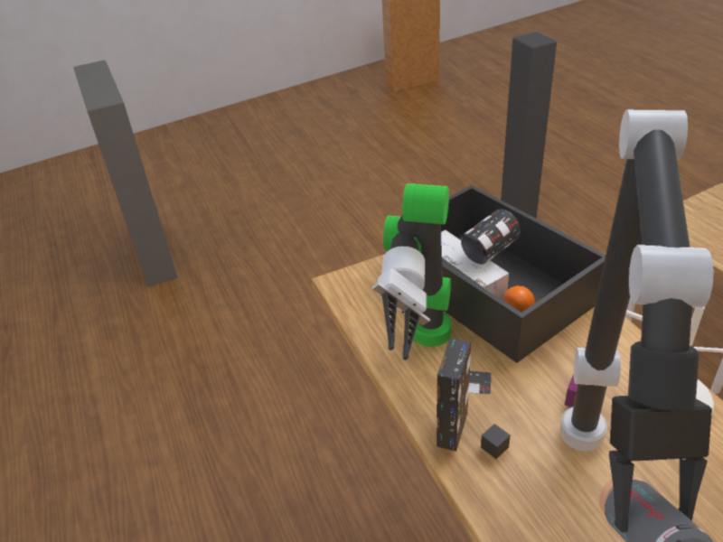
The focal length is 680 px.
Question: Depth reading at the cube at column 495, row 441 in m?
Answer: 1.13 m.

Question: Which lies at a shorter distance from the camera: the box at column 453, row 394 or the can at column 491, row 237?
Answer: The box.

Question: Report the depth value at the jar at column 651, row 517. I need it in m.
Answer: 0.66 m.

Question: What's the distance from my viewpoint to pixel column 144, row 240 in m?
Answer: 2.73 m.

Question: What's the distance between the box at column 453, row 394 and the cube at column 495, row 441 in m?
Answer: 0.13 m.

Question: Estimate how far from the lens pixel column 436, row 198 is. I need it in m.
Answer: 1.10 m.

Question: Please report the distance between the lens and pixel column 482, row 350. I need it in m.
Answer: 1.34 m.

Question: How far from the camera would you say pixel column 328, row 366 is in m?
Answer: 2.44 m.

